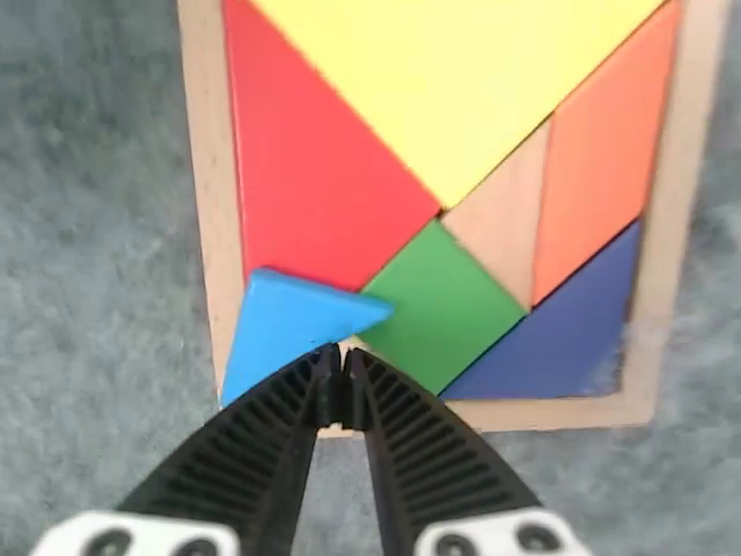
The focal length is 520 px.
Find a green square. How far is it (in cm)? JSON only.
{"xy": [441, 301], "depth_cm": 13.9}
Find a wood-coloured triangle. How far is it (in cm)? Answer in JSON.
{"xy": [498, 220], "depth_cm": 13.6}
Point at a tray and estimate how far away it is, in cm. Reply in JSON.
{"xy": [203, 174], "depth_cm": 12.8}
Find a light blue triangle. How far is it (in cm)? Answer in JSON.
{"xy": [283, 329], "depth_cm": 13.8}
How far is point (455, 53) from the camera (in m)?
0.123
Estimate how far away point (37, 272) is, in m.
0.144
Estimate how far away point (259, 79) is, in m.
0.122
